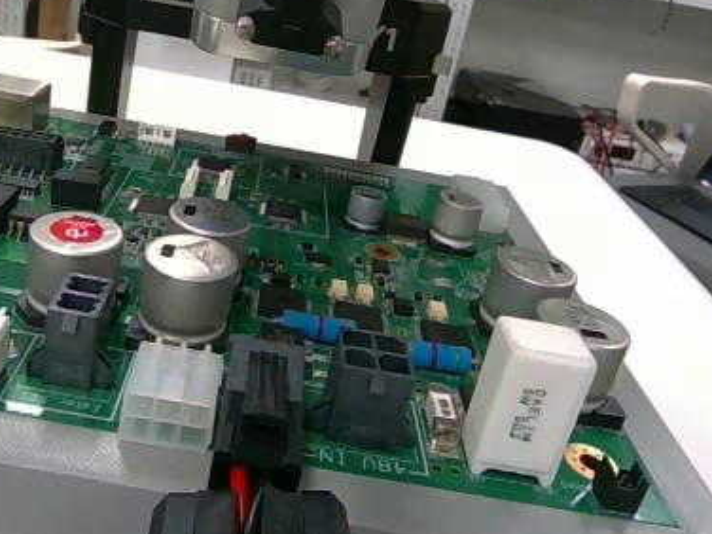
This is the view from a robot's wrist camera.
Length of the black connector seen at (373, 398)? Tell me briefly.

0.8 inches or so.

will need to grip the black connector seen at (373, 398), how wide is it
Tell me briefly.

0.5 inches or so.

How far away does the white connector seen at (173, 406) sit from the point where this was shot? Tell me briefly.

Depth: 4.4 inches.

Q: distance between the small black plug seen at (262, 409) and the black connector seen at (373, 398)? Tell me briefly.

Just about 0.7 inches.

